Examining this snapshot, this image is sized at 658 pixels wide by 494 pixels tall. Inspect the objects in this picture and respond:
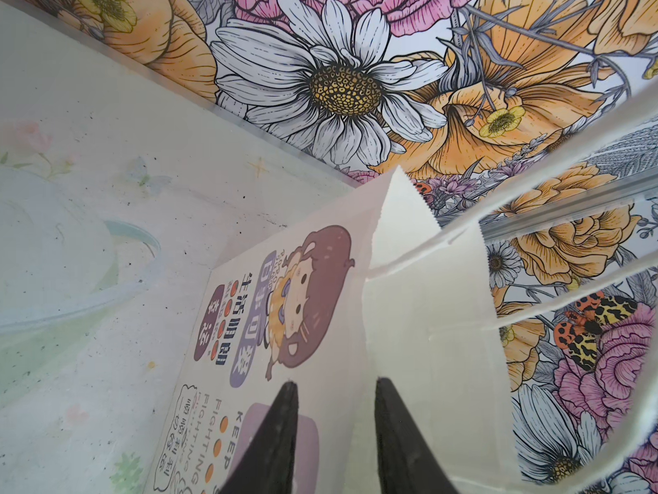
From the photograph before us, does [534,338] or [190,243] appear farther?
[534,338]

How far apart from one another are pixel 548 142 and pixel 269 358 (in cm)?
57.1

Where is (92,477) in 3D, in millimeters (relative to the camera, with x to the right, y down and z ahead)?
(-194, 178, 244)

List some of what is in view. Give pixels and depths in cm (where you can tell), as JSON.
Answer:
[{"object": "cartoon-face wall", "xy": [295, 300], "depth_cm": 16.7}, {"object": "clear plastic dish", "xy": [58, 291]}]

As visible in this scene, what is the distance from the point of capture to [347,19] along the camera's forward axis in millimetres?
333

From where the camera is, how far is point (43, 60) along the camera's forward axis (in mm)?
298

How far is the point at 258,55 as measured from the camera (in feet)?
1.253

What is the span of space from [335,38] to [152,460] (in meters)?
0.475

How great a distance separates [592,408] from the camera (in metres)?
0.537

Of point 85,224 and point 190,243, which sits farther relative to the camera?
point 190,243

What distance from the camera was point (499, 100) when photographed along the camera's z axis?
0.408 m

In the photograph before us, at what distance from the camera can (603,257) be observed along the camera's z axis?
567 mm

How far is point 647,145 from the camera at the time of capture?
18.01 inches

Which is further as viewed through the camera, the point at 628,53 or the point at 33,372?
the point at 628,53

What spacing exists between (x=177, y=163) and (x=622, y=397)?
2.727ft

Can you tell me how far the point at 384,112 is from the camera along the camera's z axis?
45.0cm

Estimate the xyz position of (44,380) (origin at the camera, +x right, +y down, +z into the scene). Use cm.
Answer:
(-23.2, 10.2, 24.1)

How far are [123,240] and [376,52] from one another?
36.9 centimetres
